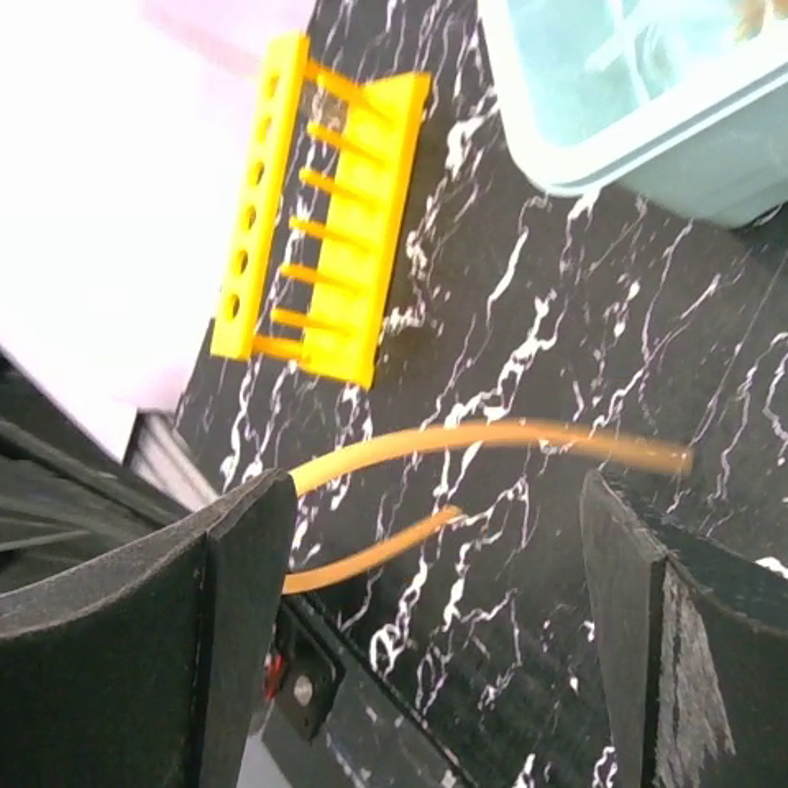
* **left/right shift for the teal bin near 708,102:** 8 cm right
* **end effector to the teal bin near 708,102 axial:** 13 cm
